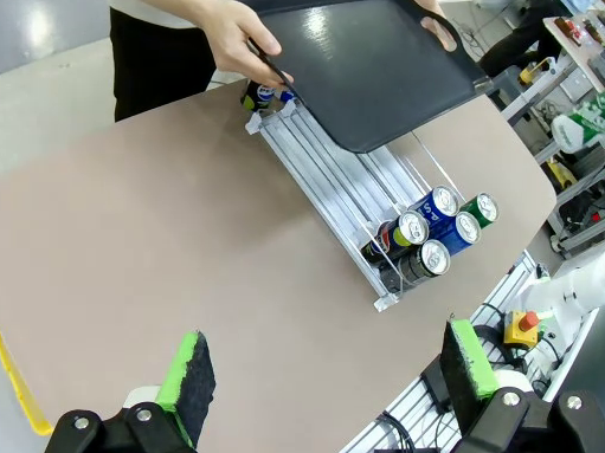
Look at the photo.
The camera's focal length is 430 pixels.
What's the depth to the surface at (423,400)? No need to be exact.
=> 31 inches
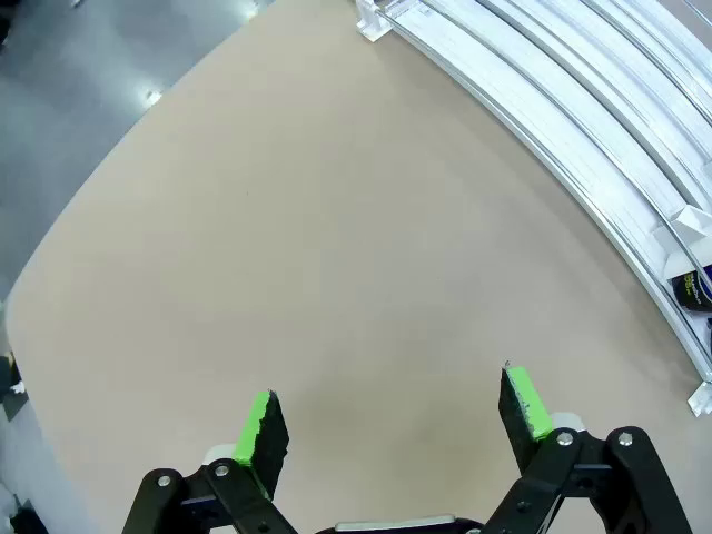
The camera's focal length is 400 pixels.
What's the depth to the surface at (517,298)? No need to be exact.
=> 9 inches
